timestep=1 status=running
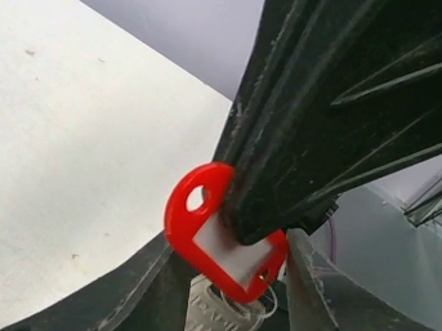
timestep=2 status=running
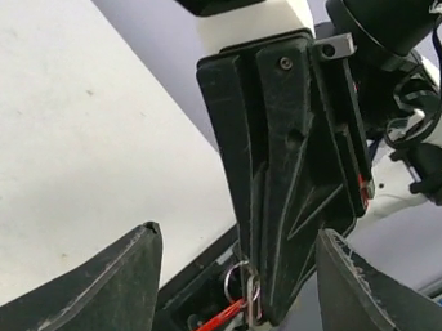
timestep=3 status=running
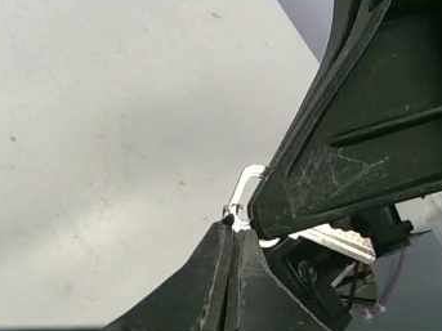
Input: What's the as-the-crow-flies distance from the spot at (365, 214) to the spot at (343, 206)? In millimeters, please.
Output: approx. 487 millimeters
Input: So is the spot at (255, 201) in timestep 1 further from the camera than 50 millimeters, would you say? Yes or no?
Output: yes
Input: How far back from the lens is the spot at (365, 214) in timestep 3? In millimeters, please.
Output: approx. 617 millimeters
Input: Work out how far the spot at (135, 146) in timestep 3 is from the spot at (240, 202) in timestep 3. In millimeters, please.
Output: approx. 440 millimeters
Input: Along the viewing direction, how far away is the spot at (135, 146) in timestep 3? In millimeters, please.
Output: approx. 589 millimeters
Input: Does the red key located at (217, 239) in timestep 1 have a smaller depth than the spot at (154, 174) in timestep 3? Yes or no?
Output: yes
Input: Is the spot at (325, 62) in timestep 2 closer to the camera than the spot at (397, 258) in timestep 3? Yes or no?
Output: yes
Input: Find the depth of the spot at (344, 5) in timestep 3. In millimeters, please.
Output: approx. 180 millimeters
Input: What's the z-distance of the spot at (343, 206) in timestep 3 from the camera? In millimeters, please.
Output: approx. 153 millimeters
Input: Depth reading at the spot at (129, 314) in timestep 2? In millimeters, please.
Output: approx. 115 millimeters
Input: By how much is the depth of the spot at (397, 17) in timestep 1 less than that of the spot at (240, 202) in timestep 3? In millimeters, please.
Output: 52 millimeters
